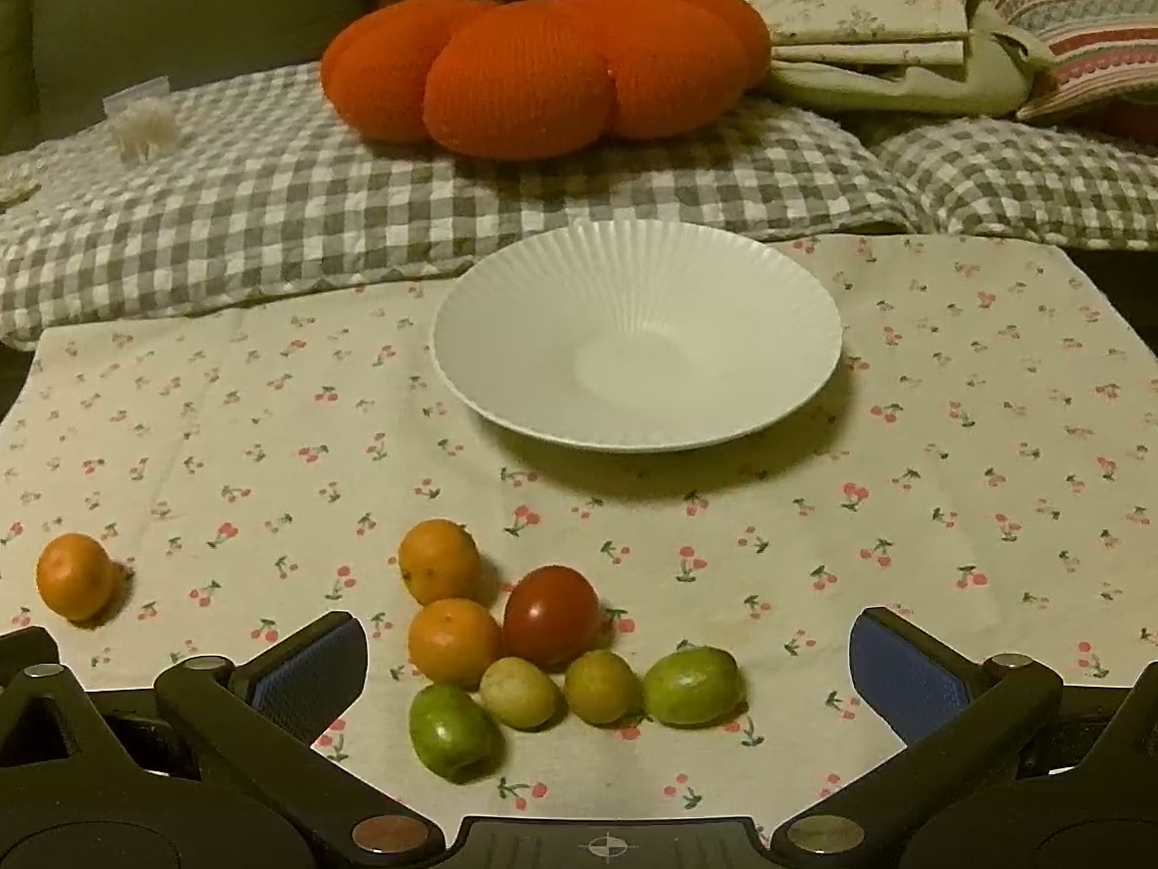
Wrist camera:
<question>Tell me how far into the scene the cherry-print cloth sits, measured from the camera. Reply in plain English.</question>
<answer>About 0.334 meters.</answer>
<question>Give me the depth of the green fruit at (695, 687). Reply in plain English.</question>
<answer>It's 0.241 meters away.</answer>
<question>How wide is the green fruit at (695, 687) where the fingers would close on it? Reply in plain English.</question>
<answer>About 0.034 meters across.</answer>
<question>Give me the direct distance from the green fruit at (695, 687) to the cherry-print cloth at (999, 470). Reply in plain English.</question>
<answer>Just about 0.201 meters.</answer>
